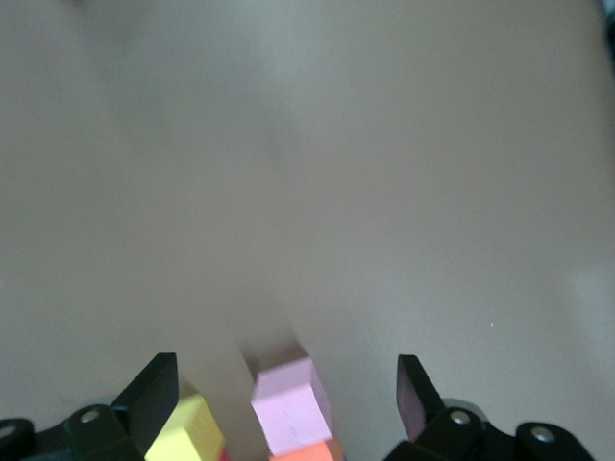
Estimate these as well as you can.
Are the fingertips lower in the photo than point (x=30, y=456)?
No.
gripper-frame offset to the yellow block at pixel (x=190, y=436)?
The move is 4.3 inches left, 6.2 inches down and 7.6 inches forward.
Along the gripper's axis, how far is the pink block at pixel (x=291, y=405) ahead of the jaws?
7.2 inches ahead.
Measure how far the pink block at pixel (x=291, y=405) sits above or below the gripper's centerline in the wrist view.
Move 4.7 inches down.
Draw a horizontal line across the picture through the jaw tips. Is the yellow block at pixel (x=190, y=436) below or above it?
The yellow block at pixel (x=190, y=436) appears below the jaw tips in the picture.
